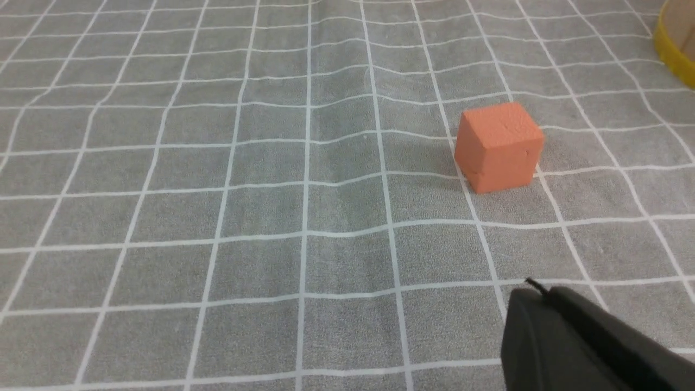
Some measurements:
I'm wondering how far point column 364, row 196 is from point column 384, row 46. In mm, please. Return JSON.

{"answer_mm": 174}

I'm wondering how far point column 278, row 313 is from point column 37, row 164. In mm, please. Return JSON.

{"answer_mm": 189}

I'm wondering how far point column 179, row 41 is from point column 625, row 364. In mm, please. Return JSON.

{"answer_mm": 409}

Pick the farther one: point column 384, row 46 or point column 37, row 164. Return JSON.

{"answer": "point column 384, row 46"}

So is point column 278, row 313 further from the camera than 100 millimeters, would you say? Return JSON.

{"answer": true}

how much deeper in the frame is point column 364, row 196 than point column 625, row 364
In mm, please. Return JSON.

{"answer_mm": 196}

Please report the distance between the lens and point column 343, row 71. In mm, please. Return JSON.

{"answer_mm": 375}

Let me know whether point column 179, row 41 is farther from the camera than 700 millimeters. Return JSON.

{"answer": false}

